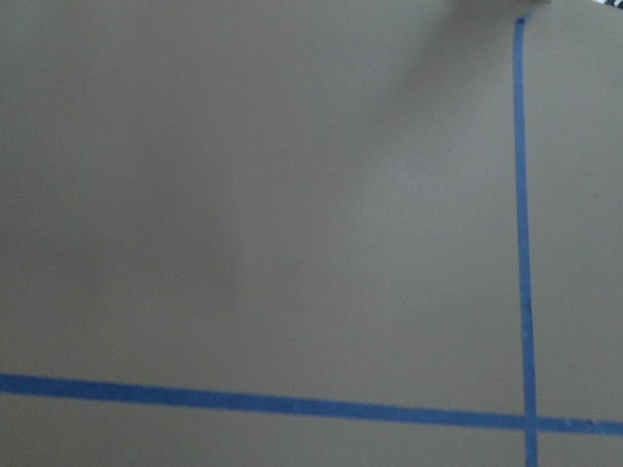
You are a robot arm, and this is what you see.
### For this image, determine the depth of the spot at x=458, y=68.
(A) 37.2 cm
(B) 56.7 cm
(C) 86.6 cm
(A) 37.2 cm

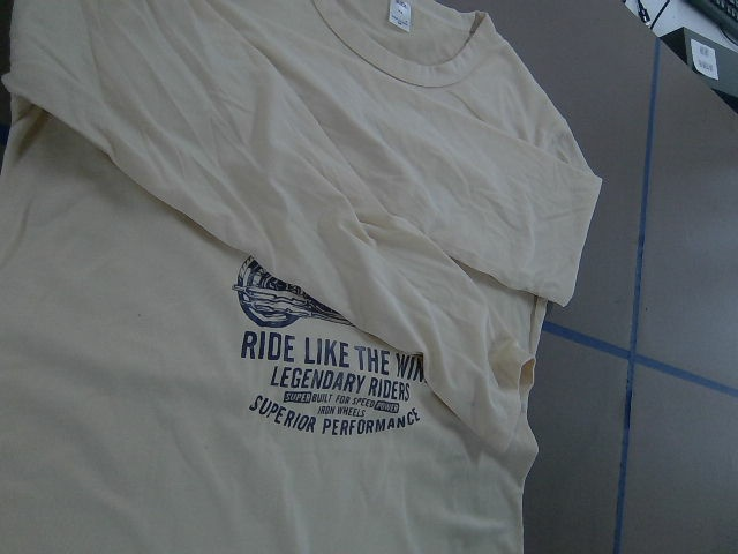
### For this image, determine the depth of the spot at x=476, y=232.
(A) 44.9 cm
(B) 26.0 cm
(A) 44.9 cm

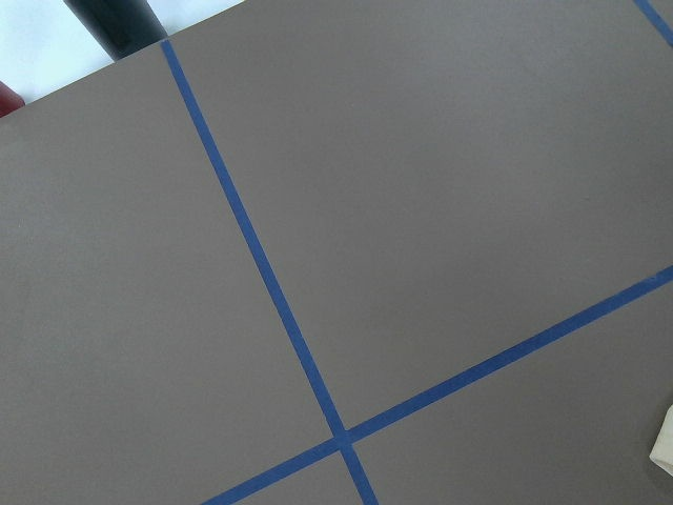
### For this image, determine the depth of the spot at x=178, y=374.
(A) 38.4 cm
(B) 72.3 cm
(A) 38.4 cm

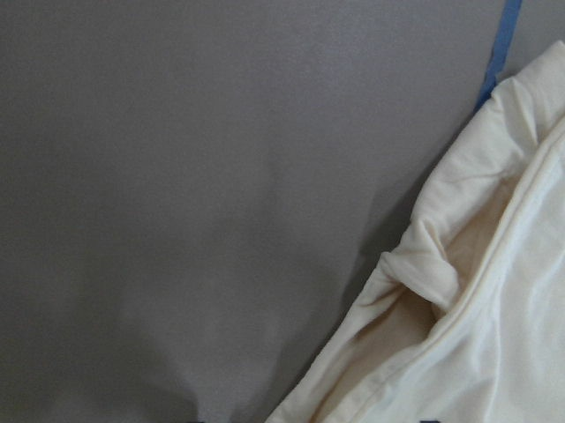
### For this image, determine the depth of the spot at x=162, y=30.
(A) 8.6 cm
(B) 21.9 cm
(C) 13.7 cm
(C) 13.7 cm

